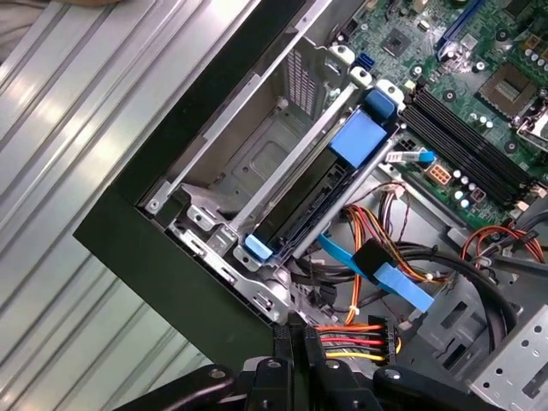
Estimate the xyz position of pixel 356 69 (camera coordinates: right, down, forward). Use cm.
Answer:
(4.6, -7.8, 18.7)

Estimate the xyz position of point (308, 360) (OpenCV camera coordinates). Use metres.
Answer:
(0.012, 0.052, 0.115)

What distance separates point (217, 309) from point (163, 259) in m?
0.04

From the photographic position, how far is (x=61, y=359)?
14.43 inches

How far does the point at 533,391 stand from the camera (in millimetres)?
178

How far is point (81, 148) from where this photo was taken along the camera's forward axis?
36.4 cm

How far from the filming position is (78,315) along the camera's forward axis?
0.37 metres

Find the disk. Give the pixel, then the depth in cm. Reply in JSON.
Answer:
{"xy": [301, 201], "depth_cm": 19.5}

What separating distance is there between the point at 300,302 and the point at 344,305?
3.04 inches

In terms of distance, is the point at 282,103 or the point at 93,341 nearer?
the point at 282,103

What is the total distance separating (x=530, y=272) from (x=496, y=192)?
0.291ft

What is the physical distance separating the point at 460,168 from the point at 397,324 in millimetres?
163

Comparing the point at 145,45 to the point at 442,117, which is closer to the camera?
the point at 442,117

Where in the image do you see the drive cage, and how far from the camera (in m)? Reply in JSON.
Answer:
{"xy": [249, 163], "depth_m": 0.347}

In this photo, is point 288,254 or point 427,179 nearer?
point 288,254

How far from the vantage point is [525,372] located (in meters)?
0.18

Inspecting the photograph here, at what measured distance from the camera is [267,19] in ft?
0.58

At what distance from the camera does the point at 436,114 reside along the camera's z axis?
1.038ft

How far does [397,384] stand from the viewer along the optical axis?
0.333 feet
